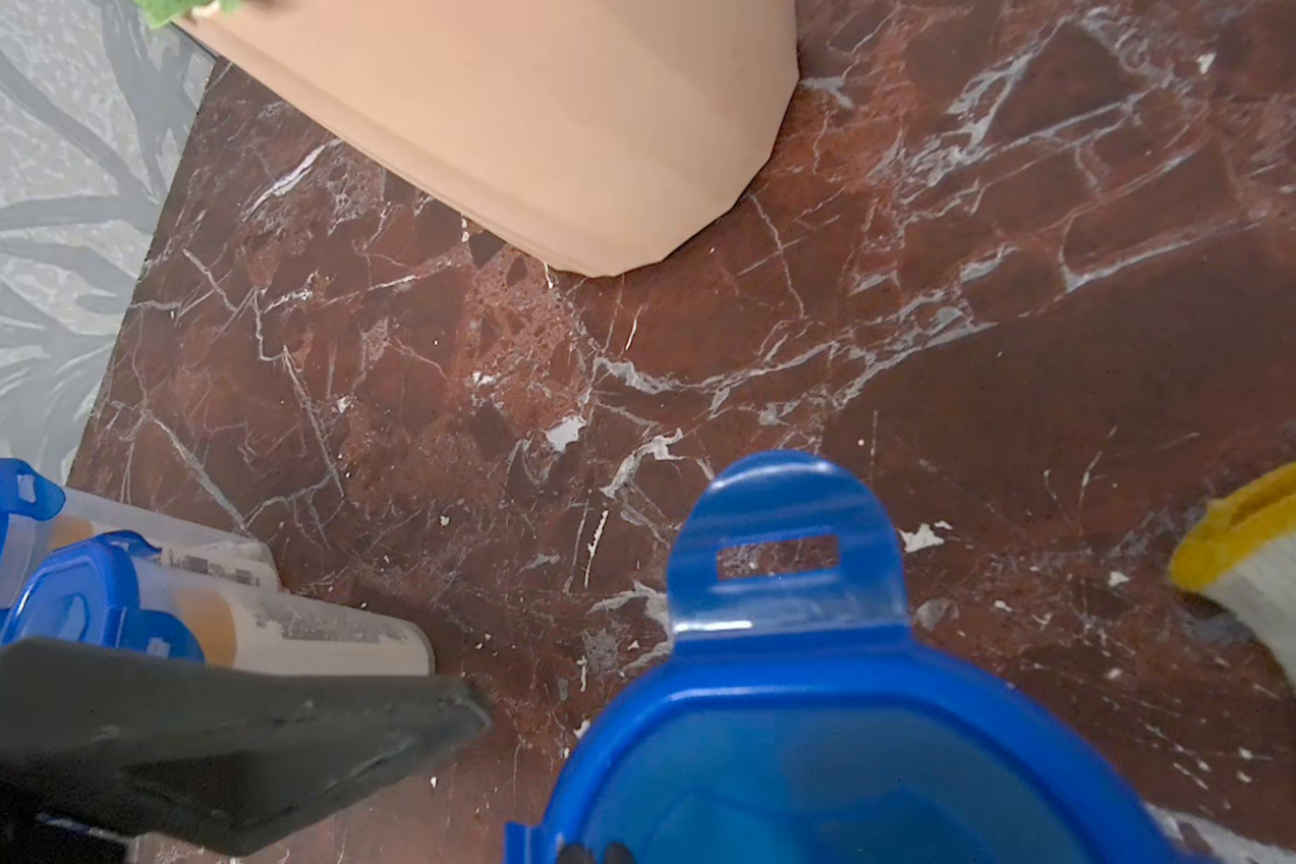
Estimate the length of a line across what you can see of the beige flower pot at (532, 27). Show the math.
Actual size ~ 20.7 cm
Edge pixels: (246, 70), (796, 70)
Size in the image = 796 - 246 = 550 px
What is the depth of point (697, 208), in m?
0.288
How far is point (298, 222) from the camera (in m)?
0.513
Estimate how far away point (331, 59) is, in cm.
19.7
